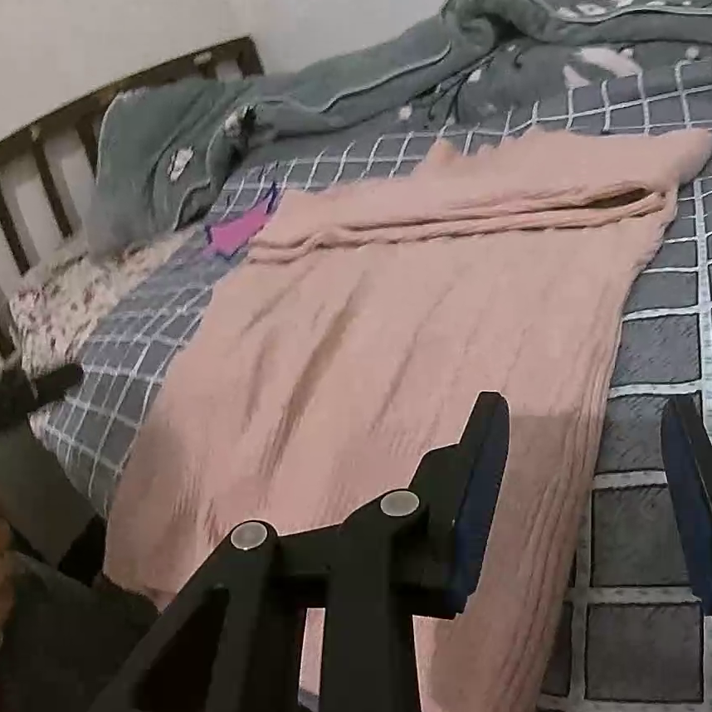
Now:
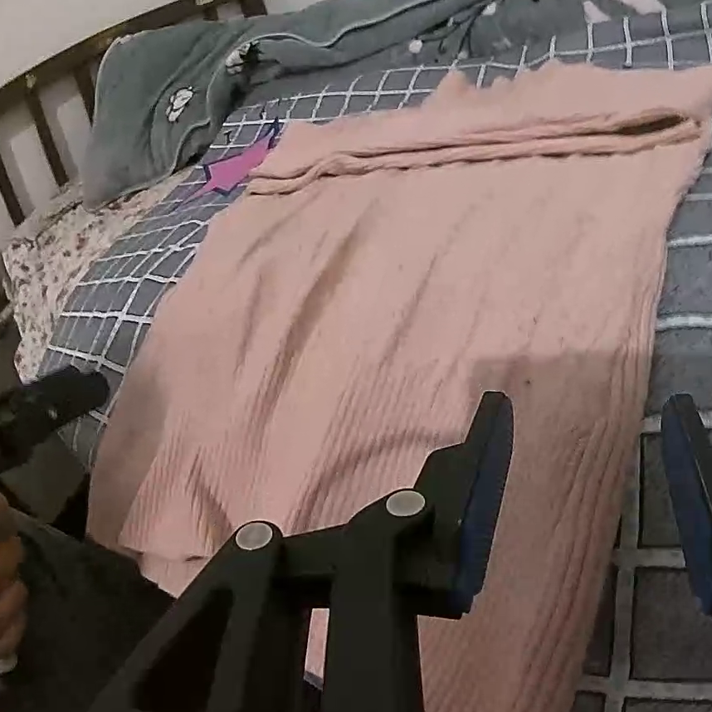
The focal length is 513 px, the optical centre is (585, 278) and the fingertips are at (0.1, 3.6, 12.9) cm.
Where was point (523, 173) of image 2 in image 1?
[501, 247]
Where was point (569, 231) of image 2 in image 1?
[539, 305]
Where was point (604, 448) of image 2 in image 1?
[560, 499]
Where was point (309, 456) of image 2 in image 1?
[311, 505]
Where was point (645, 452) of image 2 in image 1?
[595, 506]
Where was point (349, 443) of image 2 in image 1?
[345, 495]
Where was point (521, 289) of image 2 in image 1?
[494, 359]
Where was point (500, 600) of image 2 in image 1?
[473, 619]
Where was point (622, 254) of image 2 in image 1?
[583, 326]
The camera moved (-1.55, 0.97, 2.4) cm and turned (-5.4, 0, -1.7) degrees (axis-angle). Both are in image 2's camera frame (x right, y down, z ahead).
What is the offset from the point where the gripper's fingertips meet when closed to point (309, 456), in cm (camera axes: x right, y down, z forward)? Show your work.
In image 1: (311, 505)
Lens distortion: too large to triangulate
Depth by eye ≈ 14.8 cm
Right of the camera ≈ -9.4 cm
Down from the camera ≈ 6.0 cm
From the fingertips = (right, down, depth) - fingertips = (-9.4, 6.0, 14.8) - (0.1, 3.6, 12.9) = (-9.5, 2.4, 1.9) cm
Between the fingers? no
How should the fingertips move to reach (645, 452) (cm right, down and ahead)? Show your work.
In image 1: (595, 506)
Lens distortion: large, but it has little effect on this depth
Without the rotation = (595, 506) rotated by (5.4, 0, 1.7) degrees = (589, 450)
Disparity in x = 589 - 645 = -56 px
Pixels from centre = 589 - 585 = 4 px
Depth = (focal length × move right - pixels from centre × move ahead) / disparity = (513 × (-1.55) - 4 × 2.4) / (-56) = (-795.15 - 9.6) / (-56) = -804.75 / (-56) = 14.4 cm
Right of the camera ≈ 1.7 cm
Down from the camera ≈ 5.1 cm
From the fingertips = (right, down, depth) - fingertips = (1.7, 5.1, 14.4) - (0.1, 3.6, 12.9) = (1.6, 1.5, 1.5) cm
Between the fingers? maybe
